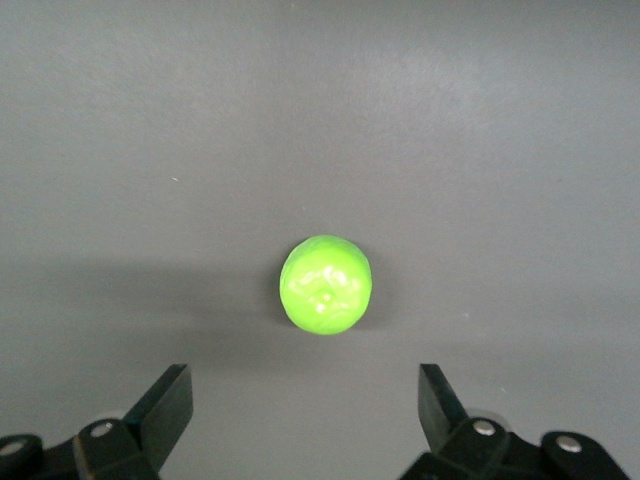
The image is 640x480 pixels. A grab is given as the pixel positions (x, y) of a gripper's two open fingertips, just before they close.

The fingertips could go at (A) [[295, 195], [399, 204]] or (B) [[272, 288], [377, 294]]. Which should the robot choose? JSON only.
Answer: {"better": "B", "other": "misses"}

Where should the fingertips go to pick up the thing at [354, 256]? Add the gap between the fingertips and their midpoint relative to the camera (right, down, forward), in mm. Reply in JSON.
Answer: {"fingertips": [[271, 288], [379, 276]], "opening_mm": 90, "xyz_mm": [2, 34, 321]}

